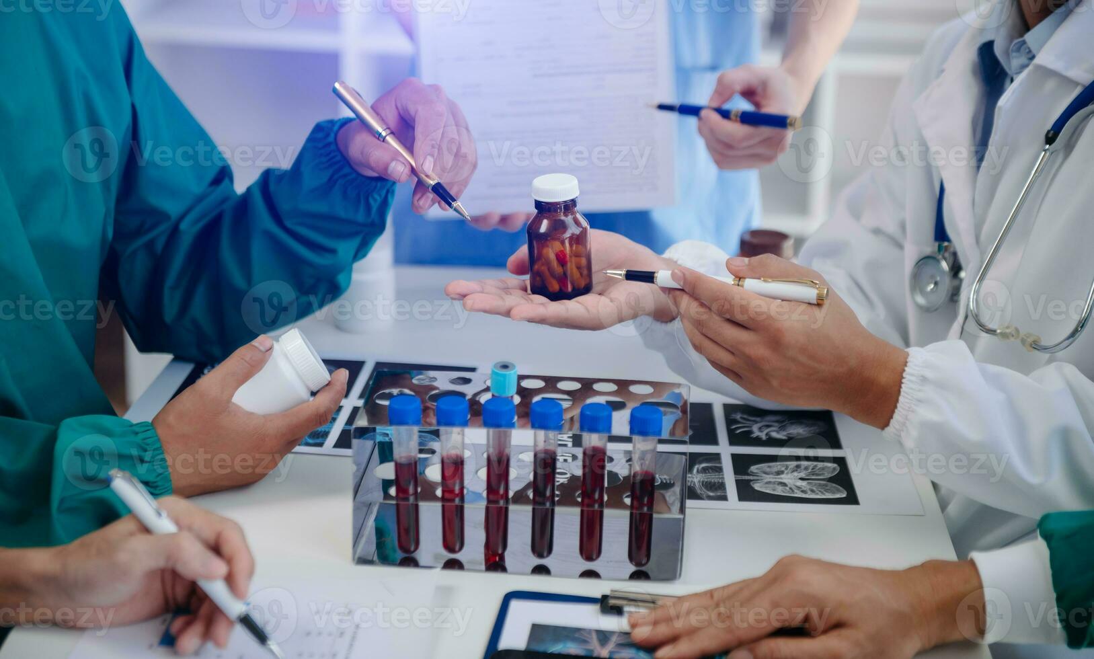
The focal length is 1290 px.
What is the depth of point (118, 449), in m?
0.803
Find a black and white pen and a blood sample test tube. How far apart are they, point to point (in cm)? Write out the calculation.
Black and white pen: at (753, 286), depth ≈ 83.9 cm
Blood sample test tube: at (498, 472), depth ≈ 81.0 cm
Difference in the image plane ≈ 20.2 cm
Depth difference = 83.9 - 81.0 = 2.9 cm
Straight-line distance = √(difference in the image plane² + depth difference²) = √(20.2² + 2.9²) = 20.4 cm
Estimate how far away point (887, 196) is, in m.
1.062
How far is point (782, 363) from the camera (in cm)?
84.9
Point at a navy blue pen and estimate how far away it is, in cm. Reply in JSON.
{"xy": [736, 115], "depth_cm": 108.2}
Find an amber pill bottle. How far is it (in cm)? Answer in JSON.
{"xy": [558, 240], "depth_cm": 89.9}
